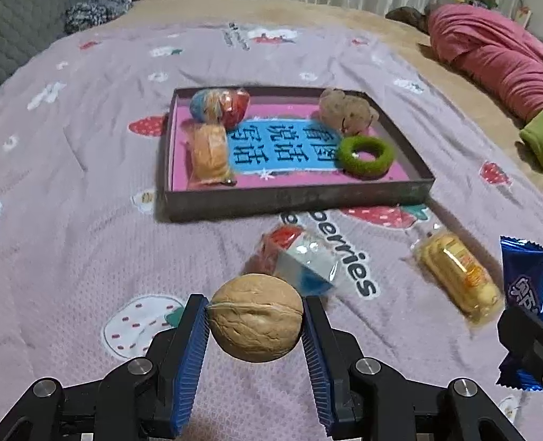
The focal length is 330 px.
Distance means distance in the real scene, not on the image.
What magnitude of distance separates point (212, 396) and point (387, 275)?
181mm

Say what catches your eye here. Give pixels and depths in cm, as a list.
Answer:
- yellow wrapped cake (459, 275): 25.4 cm
- lilac strawberry-print bedspread (52, 196): 29.8 cm

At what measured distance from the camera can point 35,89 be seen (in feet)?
1.525

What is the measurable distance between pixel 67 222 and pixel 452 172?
0.486 metres

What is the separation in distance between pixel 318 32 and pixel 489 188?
0.706 metres

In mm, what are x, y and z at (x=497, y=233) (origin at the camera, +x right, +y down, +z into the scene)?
(277, 16, 331)

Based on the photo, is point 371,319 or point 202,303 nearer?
point 202,303

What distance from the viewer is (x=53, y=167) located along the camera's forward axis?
1.084 ft

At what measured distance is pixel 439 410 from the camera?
0.064 meters

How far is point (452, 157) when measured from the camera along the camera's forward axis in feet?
1.473

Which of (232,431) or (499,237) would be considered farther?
(499,237)

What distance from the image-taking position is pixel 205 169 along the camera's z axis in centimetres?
33.7

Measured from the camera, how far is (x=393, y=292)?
0.873 ft

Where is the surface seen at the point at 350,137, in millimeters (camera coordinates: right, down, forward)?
(105, -109, 412)

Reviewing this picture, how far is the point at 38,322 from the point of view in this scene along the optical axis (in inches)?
7.88

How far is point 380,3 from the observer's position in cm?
235.9

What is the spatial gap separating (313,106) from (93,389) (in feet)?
1.631

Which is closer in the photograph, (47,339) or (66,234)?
(47,339)
